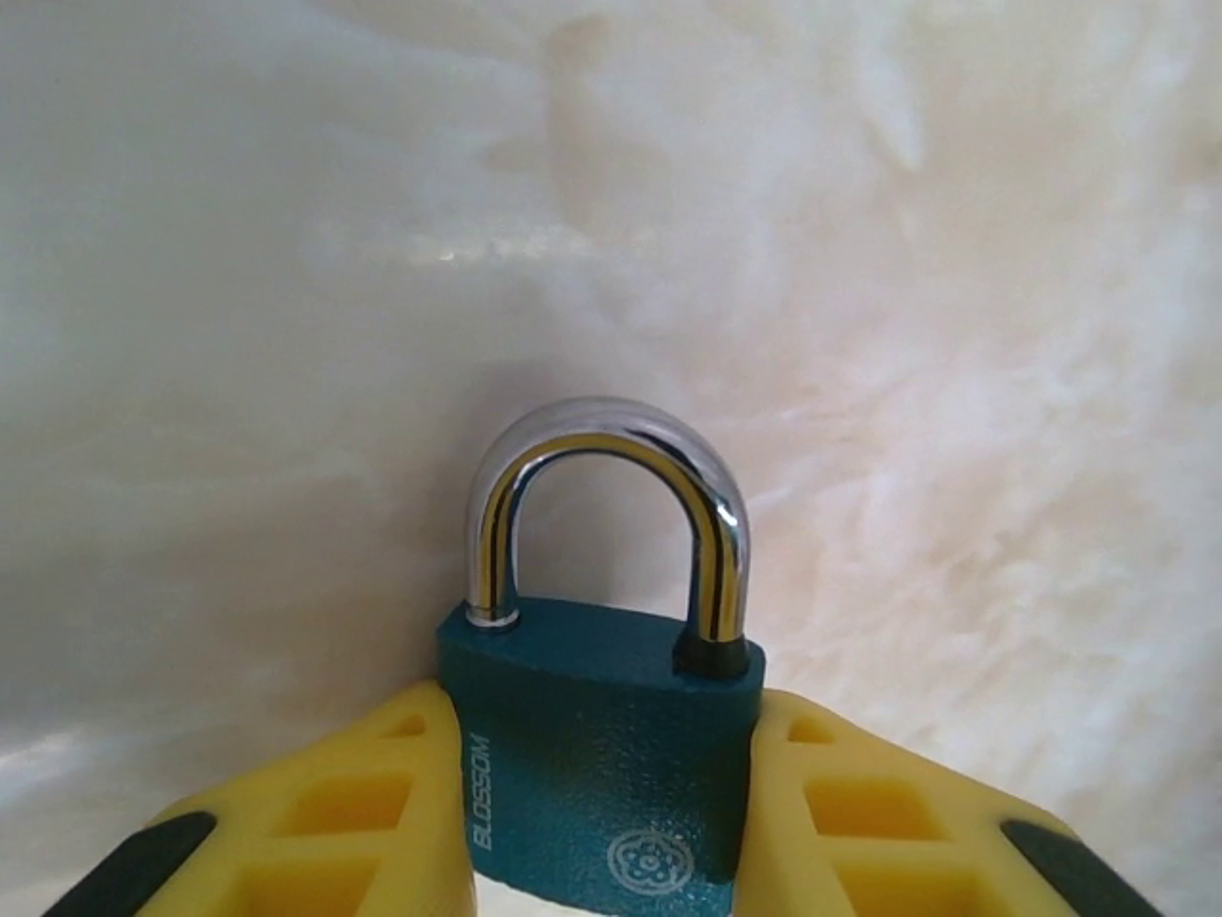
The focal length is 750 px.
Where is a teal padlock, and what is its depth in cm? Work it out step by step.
Location: (608, 717)
Opposite edges: (438, 633), (763, 676)
Size in pixels = sqrt((763 - 438)^2 + (676 - 633)^2) = 328 px
True size ≈ 3.7 cm
Distance = focal length * true size / size in pixels = 750 * 3.7 / 328 = 8.5 cm
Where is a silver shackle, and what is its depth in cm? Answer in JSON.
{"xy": [634, 430], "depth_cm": 7.9}
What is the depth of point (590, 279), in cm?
8.8
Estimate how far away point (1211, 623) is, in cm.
21.1
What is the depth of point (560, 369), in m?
0.090
